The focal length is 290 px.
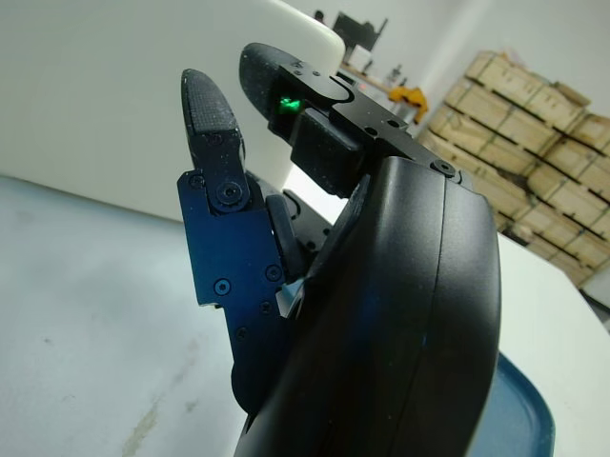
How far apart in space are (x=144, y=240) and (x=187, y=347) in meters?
0.117

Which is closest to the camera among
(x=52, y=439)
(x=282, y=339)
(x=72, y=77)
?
(x=282, y=339)

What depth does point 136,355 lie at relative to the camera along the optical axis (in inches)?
8.07

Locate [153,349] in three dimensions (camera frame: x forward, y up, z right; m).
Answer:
(0.212, -0.094, -0.105)

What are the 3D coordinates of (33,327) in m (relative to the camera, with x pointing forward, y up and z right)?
(0.190, -0.070, -0.177)

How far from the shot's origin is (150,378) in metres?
0.198

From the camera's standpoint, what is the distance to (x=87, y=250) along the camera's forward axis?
0.810 ft

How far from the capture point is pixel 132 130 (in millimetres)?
245

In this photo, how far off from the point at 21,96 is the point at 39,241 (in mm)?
115

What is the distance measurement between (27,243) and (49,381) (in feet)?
0.389

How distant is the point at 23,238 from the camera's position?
0.755 feet

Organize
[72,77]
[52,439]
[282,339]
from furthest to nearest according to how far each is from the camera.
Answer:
[72,77], [52,439], [282,339]

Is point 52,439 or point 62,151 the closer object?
point 52,439

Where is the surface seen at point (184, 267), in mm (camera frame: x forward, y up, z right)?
(277, -42, -106)

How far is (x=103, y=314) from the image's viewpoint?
215 millimetres

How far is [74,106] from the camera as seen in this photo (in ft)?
0.743

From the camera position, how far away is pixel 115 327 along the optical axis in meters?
0.212

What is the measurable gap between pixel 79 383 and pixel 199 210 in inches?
7.24

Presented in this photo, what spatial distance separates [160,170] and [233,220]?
0.747 ft

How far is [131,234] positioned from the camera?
278mm

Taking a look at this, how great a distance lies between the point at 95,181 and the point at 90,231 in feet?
0.157

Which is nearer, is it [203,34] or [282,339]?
[282,339]
